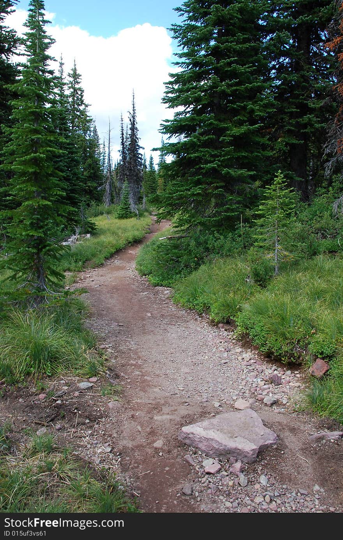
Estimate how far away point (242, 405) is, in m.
4.418
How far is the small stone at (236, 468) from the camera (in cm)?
324.0
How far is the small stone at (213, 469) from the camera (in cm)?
323.4
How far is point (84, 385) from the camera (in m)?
4.520
